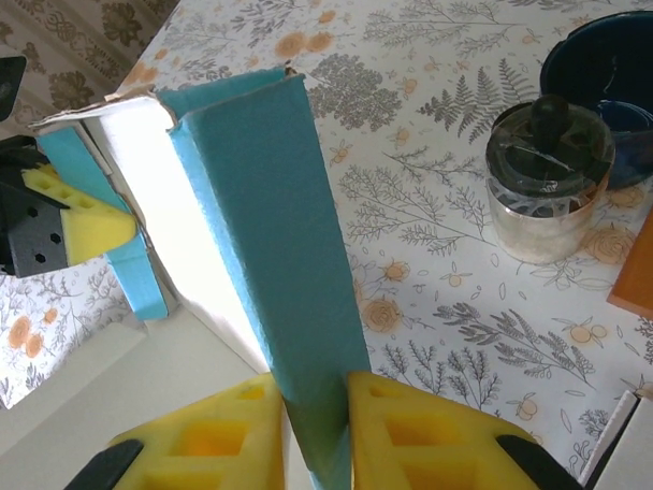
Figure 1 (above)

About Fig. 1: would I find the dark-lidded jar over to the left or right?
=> Right
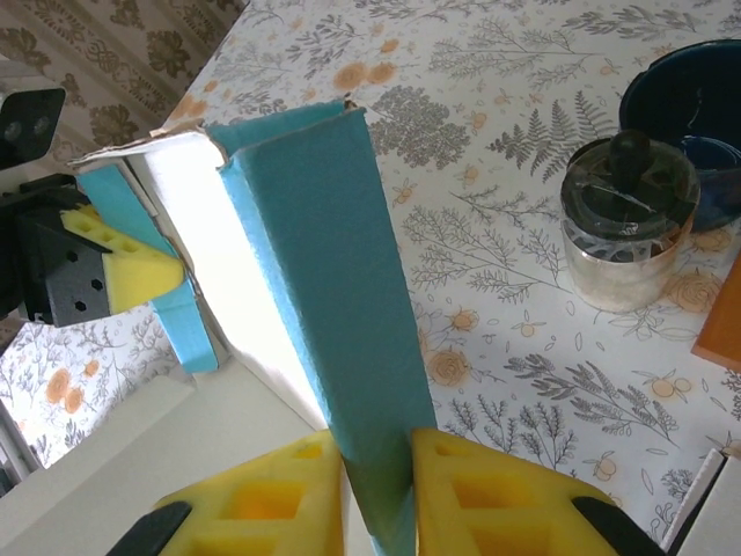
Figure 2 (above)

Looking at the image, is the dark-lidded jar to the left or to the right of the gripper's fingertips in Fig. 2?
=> Right
